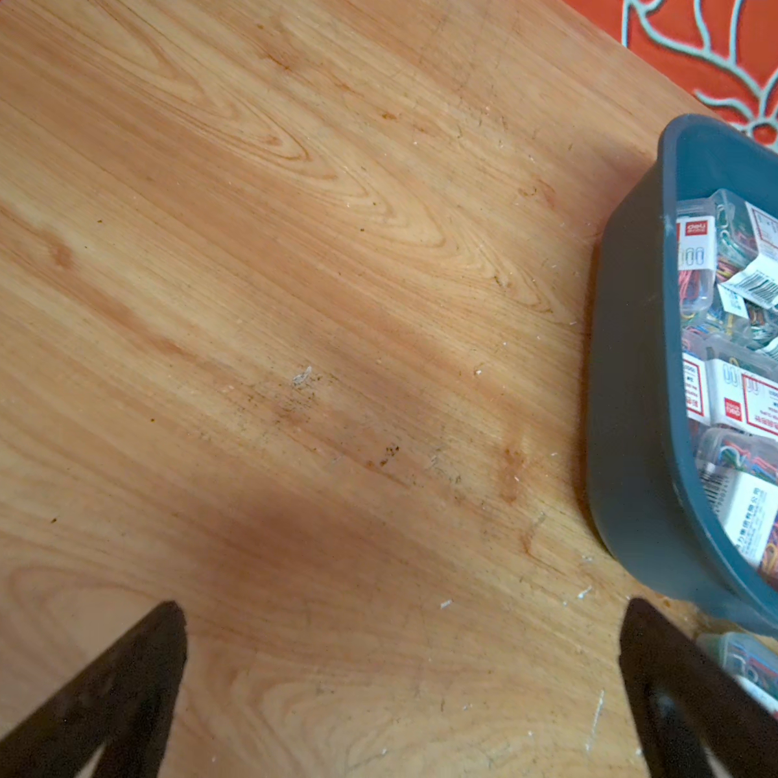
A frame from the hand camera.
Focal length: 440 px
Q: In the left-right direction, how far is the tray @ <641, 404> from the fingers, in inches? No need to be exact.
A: 4 in to the right, more or less.
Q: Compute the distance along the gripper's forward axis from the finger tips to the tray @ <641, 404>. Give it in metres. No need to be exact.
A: Around 0.09 m to go.
